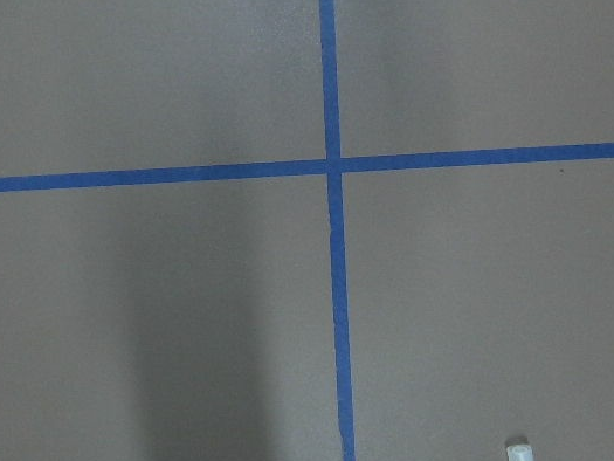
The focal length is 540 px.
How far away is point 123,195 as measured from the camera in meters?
0.374

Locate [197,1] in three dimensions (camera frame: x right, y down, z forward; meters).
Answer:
(-0.076, -0.158, 0.374)

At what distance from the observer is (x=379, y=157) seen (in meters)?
0.370

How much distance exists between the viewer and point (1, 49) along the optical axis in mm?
377

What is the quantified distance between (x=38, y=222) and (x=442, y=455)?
0.323m

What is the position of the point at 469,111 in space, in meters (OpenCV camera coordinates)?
(0.110, -0.080, 0.368)

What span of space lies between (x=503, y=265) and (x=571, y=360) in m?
0.080

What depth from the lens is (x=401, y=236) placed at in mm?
369

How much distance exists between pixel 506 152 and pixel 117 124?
0.268 meters

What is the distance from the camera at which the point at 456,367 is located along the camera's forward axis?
0.367 metres

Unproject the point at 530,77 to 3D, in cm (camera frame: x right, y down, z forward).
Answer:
(15.1, -10.3, 36.7)

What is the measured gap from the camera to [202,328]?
0.372 m

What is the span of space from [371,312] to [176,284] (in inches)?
5.36

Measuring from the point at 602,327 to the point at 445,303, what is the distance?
107 mm

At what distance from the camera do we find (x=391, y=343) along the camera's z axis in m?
0.368

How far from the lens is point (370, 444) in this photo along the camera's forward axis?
14.49 inches

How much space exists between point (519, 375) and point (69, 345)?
311 mm

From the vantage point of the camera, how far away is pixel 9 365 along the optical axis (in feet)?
1.230
